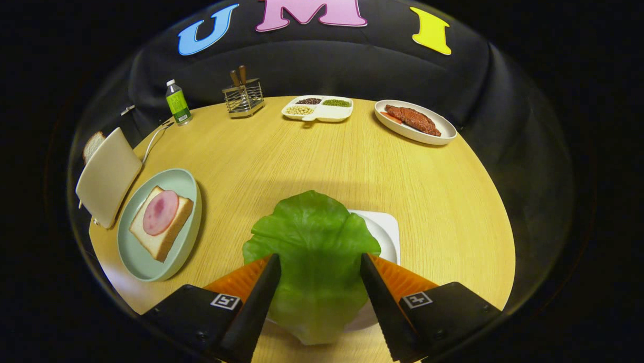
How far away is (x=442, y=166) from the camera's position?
0.833ft

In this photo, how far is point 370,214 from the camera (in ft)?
0.59

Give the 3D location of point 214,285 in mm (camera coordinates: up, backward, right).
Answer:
(-76, -76, -71)

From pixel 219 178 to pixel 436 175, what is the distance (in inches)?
13.85

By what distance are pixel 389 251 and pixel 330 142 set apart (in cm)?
22.6

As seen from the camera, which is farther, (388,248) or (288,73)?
(288,73)

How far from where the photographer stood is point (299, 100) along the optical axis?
0.45m

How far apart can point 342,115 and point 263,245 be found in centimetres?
33.5

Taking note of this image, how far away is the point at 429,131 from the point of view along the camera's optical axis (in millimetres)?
307

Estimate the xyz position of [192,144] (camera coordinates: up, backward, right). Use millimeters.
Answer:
(112, -333, -320)

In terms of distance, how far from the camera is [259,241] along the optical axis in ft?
0.47

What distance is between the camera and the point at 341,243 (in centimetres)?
14.1

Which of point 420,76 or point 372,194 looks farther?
point 420,76

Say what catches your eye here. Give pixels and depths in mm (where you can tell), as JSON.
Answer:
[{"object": "green plate", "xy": [184, 179], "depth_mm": 208}, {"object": "lettuce leaf", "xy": [313, 243], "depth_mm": 142}, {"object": "white tray", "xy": [386, 230], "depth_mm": 162}, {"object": "toaster", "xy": [108, 177]}, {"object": "wooden table", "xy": [308, 158], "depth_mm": 270}, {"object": "bread", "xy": [164, 244]}]

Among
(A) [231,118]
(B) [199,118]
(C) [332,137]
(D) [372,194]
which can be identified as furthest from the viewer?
(B) [199,118]

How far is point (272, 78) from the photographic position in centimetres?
50.4

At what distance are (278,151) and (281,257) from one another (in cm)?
20.5

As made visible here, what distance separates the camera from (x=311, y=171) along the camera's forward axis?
24.8 cm
